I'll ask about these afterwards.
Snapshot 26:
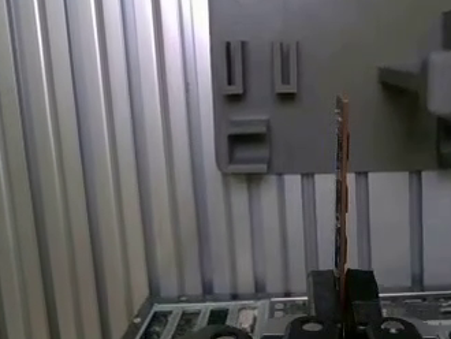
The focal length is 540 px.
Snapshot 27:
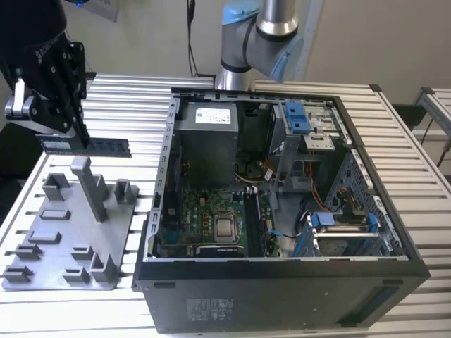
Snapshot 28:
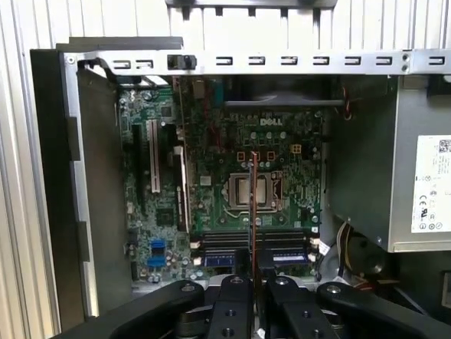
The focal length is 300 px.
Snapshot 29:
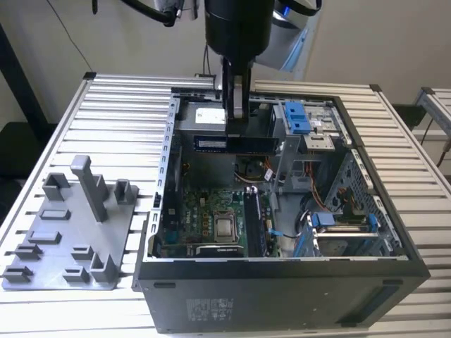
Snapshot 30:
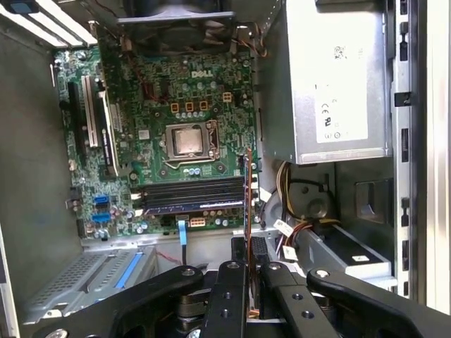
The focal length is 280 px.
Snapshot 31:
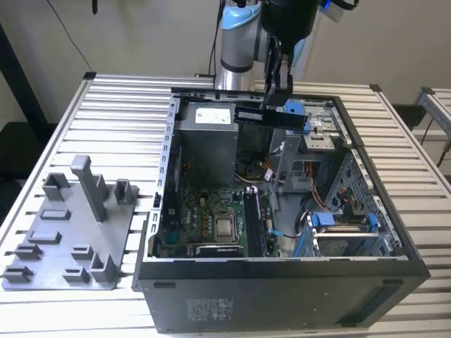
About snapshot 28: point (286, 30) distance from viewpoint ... 369 millimetres
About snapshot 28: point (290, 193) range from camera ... 380 millimetres
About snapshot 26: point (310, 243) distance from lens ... 399 millimetres
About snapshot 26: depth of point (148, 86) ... 390 millimetres
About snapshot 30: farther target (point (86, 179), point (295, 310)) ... point (86, 179)
